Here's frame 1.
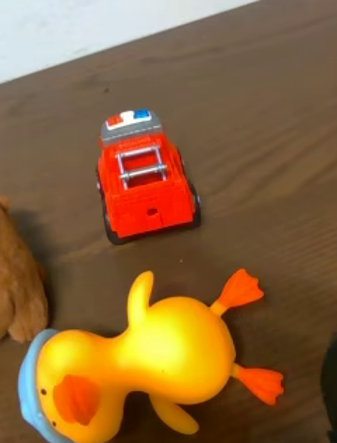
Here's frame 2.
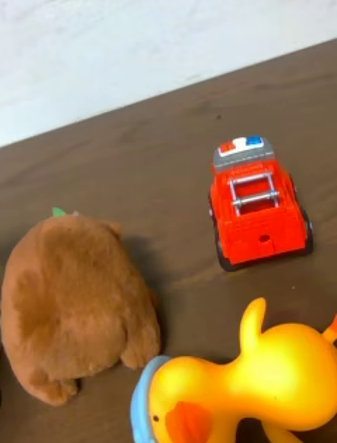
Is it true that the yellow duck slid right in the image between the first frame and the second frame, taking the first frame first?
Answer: yes
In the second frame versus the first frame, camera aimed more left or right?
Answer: left
